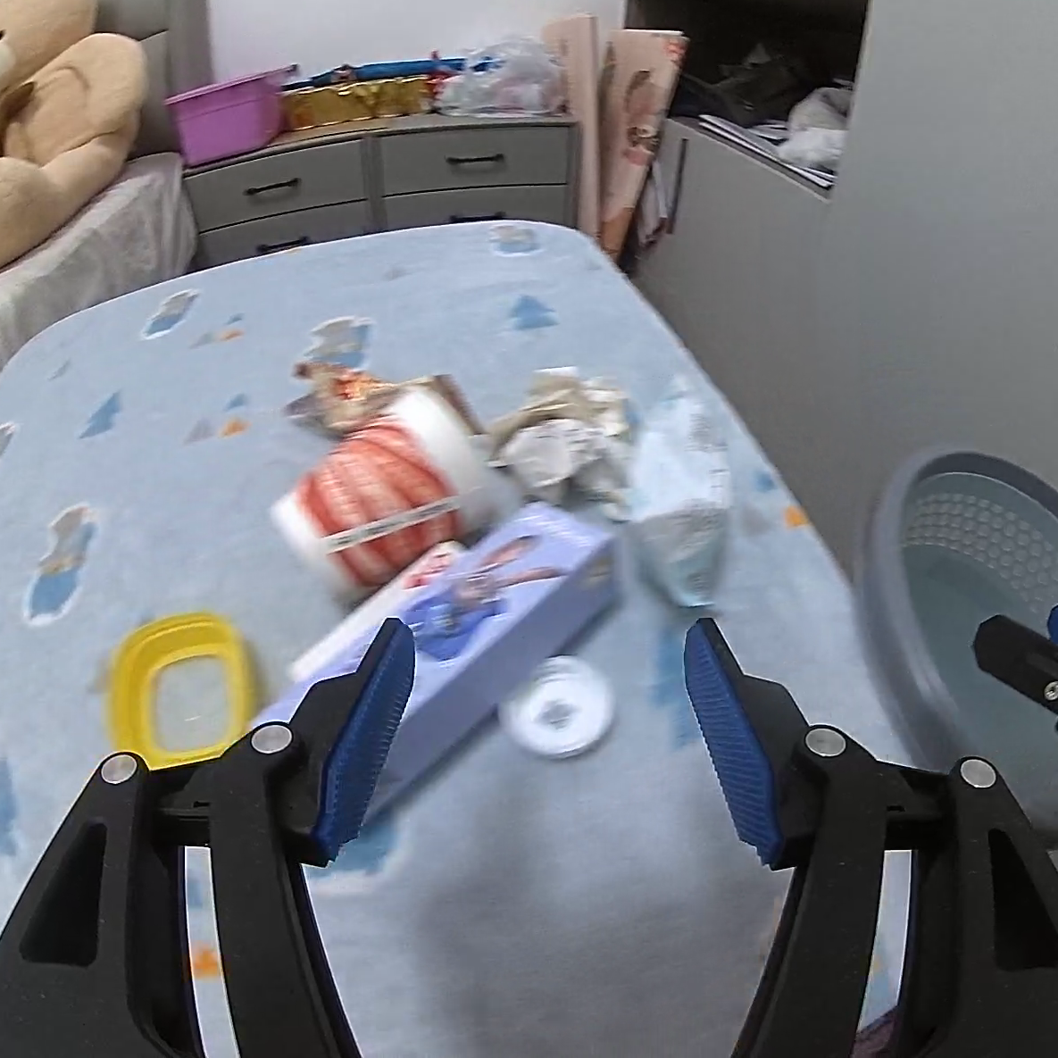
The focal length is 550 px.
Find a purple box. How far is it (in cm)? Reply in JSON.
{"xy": [523, 592], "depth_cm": 19.6}
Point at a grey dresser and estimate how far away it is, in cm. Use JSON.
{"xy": [429, 169], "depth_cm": 105.6}
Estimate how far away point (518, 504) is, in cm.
27.6
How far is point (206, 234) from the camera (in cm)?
99.2
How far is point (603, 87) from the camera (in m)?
1.187
